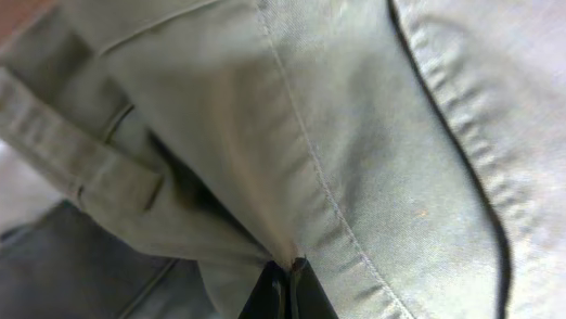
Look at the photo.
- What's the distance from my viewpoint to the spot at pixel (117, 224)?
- 11 cm
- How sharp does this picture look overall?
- It looks rather soft and blurry, especially toward the edges.
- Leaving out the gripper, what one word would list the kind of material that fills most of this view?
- Fabric
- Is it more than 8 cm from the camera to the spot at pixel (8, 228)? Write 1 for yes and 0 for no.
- 1
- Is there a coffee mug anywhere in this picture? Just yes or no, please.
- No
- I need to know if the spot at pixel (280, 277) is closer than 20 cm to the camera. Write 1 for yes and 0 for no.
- 1
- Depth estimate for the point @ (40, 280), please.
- 12 cm
